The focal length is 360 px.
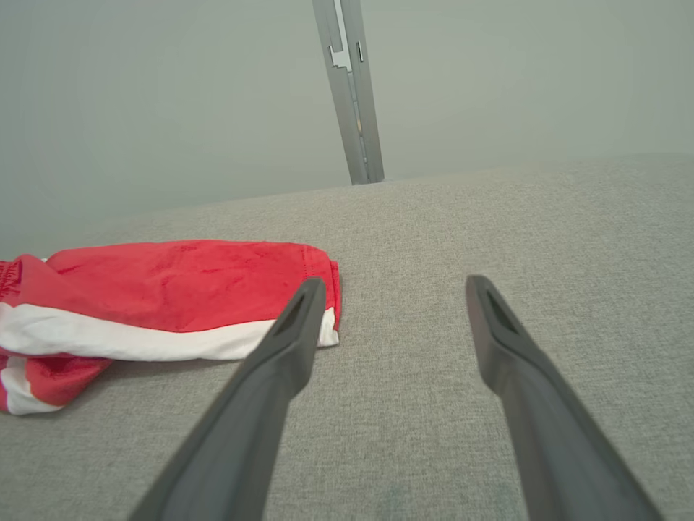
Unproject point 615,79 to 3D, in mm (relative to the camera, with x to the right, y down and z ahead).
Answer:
(504, -342, 616)

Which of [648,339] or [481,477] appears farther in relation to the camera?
[648,339]

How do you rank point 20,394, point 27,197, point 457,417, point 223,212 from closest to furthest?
point 457,417
point 20,394
point 223,212
point 27,197

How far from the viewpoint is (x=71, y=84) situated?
0.72 meters

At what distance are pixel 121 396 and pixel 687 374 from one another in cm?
33.2

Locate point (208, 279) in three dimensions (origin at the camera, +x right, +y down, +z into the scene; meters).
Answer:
(-0.102, 0.014, 0.276)

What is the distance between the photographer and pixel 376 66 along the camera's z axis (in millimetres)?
654

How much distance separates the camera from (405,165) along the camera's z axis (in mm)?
755

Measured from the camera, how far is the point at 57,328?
23.5 cm

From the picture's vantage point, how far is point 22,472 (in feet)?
0.70

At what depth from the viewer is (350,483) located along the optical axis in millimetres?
169

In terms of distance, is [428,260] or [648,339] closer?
[648,339]

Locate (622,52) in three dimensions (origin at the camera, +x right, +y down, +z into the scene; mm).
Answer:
(502, -381, 592)

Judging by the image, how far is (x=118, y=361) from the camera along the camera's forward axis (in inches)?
10.32

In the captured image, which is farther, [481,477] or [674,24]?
[674,24]

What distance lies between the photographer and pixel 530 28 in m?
0.59

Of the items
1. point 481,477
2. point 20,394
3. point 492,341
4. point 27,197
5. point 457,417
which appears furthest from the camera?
point 27,197

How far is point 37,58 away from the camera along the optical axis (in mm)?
694

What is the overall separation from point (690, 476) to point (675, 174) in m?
0.34

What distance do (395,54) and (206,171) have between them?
0.46 metres

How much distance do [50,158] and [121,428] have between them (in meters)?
0.84

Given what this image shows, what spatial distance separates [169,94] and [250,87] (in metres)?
0.16

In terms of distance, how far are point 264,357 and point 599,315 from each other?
218 mm
